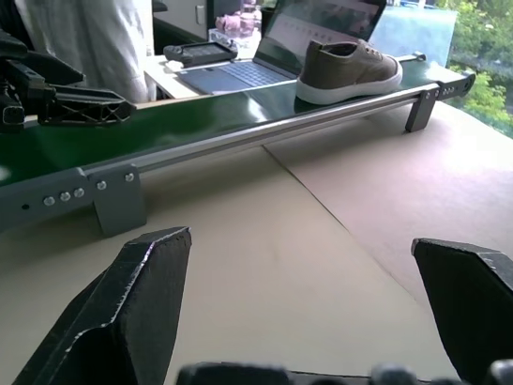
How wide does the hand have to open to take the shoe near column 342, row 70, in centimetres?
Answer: around 6.9 cm
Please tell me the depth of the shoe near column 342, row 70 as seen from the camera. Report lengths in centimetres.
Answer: around 45.5 cm
